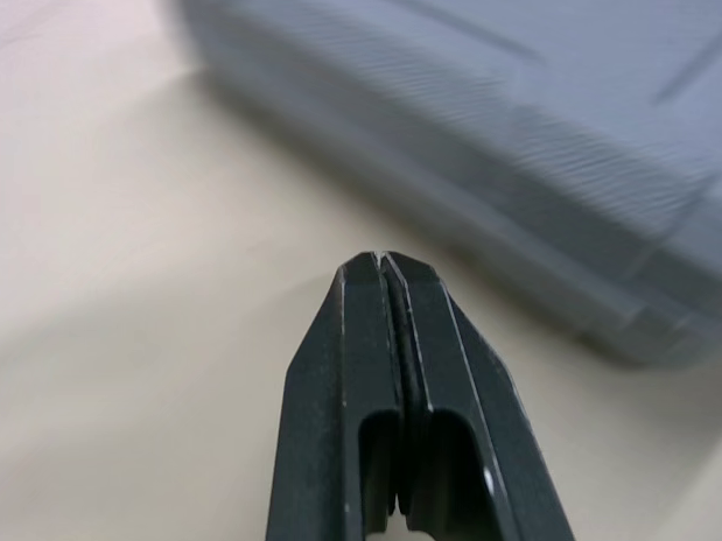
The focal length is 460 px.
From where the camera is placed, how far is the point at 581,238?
8.2 centimetres

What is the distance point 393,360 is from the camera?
6.1 centimetres

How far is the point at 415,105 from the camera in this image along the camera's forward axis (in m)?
0.092

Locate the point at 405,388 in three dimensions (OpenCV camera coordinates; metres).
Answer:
(0.006, 0.016, 0.060)

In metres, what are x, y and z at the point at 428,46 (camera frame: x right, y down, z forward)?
(0.014, -0.047, 0.096)

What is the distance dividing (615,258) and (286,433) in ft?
0.207

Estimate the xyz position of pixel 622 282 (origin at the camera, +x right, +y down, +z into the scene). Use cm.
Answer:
(4.7, 0.2, 8.2)

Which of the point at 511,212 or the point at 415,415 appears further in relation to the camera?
the point at 511,212

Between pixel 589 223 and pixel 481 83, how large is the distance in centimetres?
3.4

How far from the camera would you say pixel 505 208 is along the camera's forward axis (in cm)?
9.1

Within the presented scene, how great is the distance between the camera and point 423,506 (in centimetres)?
6.2

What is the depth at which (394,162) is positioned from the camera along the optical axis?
108 mm

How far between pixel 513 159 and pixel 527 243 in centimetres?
1.8

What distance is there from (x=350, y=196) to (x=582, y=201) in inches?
2.53

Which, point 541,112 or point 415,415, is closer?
point 415,415

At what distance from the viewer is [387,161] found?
109 millimetres

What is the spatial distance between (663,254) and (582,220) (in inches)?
0.53

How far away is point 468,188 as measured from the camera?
9.5cm

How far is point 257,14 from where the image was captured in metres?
0.115
